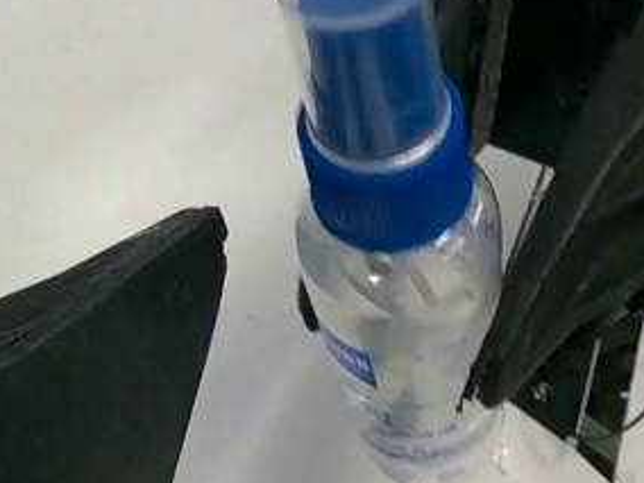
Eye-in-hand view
**Question:** Kindly provide the distance between the spot at column 409, row 468 and the spot at column 411, row 17. (Unit: centimeters) Use a full sentence.
**Answer:** The distance of the spot at column 409, row 468 from the spot at column 411, row 17 is about 11.2 cm.

**Question:** Find the depth of the spot at column 411, row 17. (Unit: centimeters) Use a full sentence.
**Answer:** The spot at column 411, row 17 sits 9.6 cm from the camera.

**Question:** From this vantage point, how far off is the spot at column 168, row 314? (Unit: centimeters) Use a full sentence.
**Answer:** From the lens, the spot at column 168, row 314 is about 13.3 cm away.

**Question:** depth from camera for the spot at column 218, row 434
(Unit: centimeters) Use a full sentence.
**Answer:** The range from the camera to the spot at column 218, row 434 is 48.7 cm.

**Question:** Compute the depth of the spot at column 361, row 289 in camera coordinates. (Unit: centimeters) Use a full sentence.
**Answer:** The spot at column 361, row 289 appears at a camera distance of 13.1 cm.

